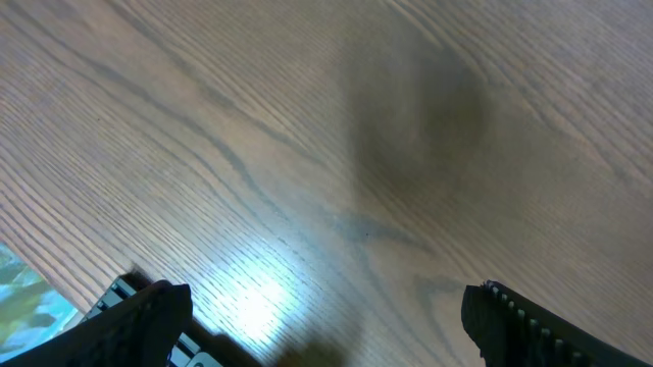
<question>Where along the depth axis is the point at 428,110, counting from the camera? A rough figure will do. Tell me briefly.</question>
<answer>Roughly 35 cm.</answer>
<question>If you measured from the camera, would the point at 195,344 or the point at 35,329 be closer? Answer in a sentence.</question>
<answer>The nearer one is the point at 195,344.</answer>
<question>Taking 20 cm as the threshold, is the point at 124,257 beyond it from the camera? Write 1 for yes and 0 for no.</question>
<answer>1</answer>
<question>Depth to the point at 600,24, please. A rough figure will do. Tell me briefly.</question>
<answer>Looks like 36 cm.</answer>
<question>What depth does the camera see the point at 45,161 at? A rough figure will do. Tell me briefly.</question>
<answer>34 cm or so.</answer>
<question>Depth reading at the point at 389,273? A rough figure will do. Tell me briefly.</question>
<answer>Somewhere near 33 cm.</answer>
